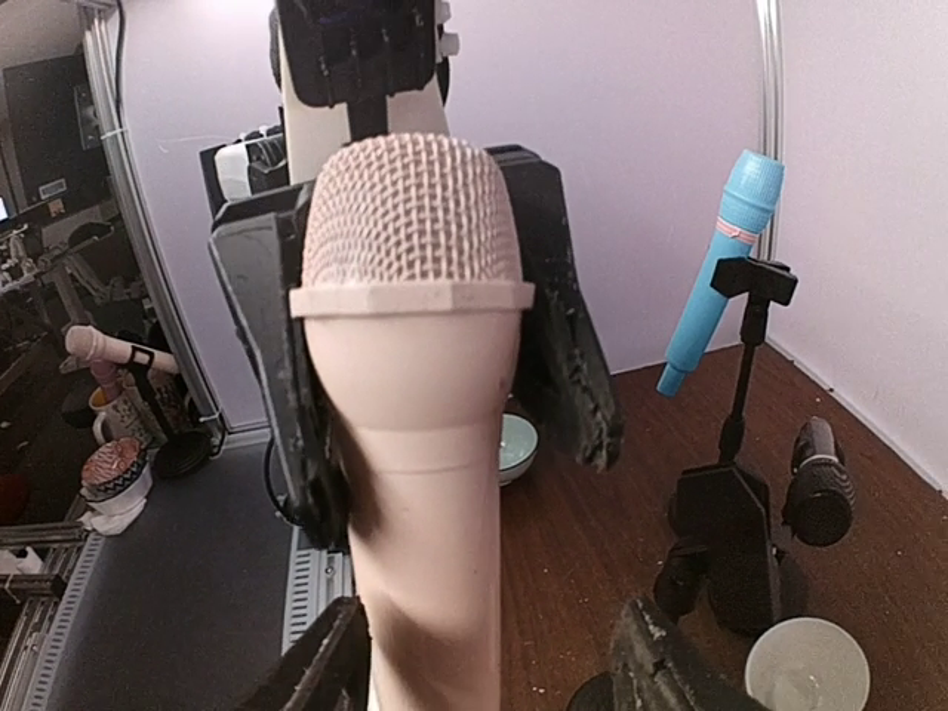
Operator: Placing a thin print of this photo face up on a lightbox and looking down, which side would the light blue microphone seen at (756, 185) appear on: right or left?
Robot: right
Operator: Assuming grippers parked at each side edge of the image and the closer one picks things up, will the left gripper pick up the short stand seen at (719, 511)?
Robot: no
